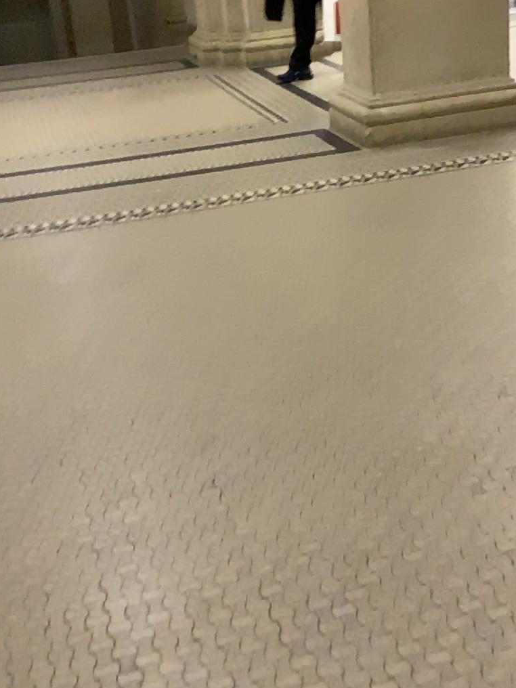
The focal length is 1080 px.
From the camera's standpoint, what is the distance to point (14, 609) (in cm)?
232

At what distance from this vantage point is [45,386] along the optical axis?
336 cm

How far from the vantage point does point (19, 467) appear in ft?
9.48

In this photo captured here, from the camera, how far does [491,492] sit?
8.38 feet

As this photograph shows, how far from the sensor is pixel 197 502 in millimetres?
2643

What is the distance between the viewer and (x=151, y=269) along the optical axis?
169 inches

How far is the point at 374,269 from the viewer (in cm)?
404

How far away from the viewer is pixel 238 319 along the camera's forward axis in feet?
12.2

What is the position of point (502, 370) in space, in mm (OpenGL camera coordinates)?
(713, -78, -3150)

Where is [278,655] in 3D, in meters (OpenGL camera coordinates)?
(0.04, -0.59, -2.10)

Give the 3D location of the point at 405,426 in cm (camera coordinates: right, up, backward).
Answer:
(39, -22, -290)

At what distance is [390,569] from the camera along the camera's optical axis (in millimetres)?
2317
